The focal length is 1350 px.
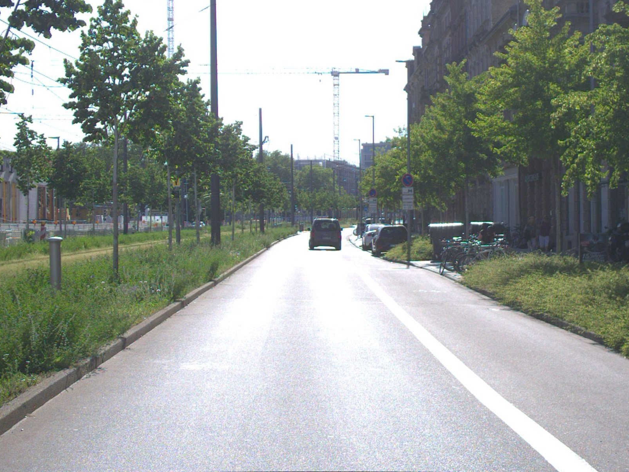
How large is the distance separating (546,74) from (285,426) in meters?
25.1

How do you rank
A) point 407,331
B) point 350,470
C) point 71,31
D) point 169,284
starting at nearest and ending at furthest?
point 350,470 → point 71,31 → point 407,331 → point 169,284

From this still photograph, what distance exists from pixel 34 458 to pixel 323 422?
257 centimetres

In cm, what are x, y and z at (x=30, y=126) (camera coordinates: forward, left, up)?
(6452, 1363, 524)

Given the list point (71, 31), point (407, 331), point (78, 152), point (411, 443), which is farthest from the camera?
point (78, 152)

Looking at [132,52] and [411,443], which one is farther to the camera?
[132,52]

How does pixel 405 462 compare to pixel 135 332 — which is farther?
pixel 135 332

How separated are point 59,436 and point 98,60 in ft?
50.8

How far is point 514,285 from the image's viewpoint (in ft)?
92.6

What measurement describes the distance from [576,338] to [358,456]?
36.4 ft

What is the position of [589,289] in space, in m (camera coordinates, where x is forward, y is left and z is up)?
(23.03, -4.70, -0.91)

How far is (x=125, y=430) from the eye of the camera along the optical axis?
9.98 metres

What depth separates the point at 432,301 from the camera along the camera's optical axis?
90.4ft

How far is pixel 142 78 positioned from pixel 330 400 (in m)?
13.1

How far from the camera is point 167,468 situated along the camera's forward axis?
8488 mm

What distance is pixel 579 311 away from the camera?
851 inches

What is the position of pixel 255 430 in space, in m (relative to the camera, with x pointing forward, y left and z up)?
(10.00, 0.43, -1.43)

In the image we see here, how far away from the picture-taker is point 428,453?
30.2 feet

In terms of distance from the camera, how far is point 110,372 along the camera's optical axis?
1378cm

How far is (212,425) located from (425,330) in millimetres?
9905

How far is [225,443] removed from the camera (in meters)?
9.47

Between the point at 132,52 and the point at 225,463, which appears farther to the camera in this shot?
the point at 132,52

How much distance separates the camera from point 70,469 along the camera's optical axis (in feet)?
27.5
